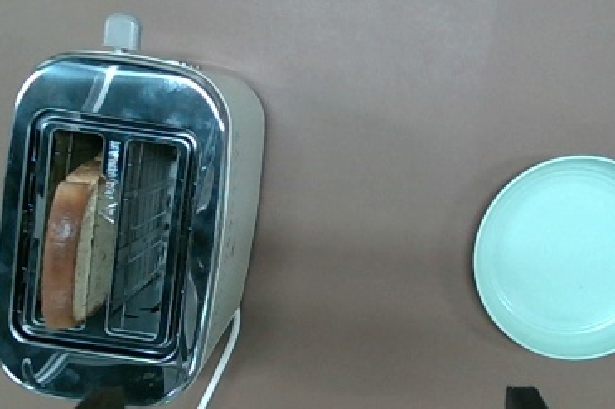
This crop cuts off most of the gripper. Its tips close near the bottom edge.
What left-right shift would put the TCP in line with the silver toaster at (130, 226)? Roughly 6in left for the silver toaster at (130, 226).
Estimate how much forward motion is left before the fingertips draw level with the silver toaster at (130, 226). Something like 12in.
